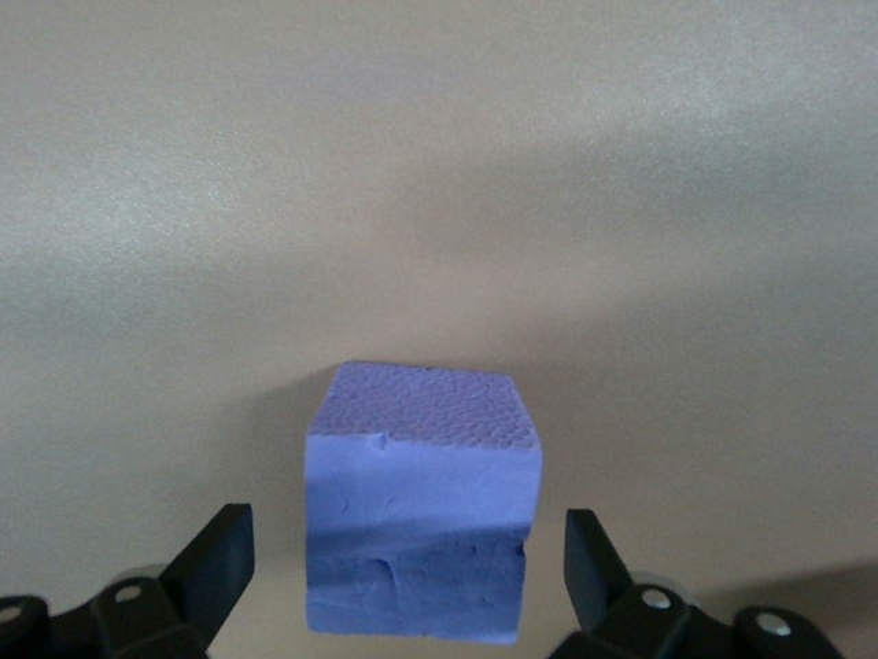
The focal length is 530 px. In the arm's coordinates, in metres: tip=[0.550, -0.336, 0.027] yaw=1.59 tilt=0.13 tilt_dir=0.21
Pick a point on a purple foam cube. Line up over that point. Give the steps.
Purple foam cube: pixel (423, 501)
Spot straight below the gripper: (409, 536)
Offset right in the image ≈ 0.004 m
Offset up in the image ≈ 0.026 m
Image right, in the arm's axes = (cos(yaw), sin(yaw)) = (cos(1.59), sin(1.59)) = (-0.019, 1.000)
Image up, in the arm's axes = (-sin(yaw), cos(yaw)) = (-1.000, -0.019)
Move = offset right × image right + offset up × image up = 0.004 × (-0.019, 1.000) + 0.026 × (-1.000, -0.019) = (-0.026, 0.004) m
New position = tip + move = (0.550, -0.336) + (-0.026, 0.004) = (0.524, -0.332) m
Distance to move = √((-0.026)² + 0.004²) = 0.026 m
Lined up to begin with (within 0.02 m)? 0.026 ≥ 0.02, so no
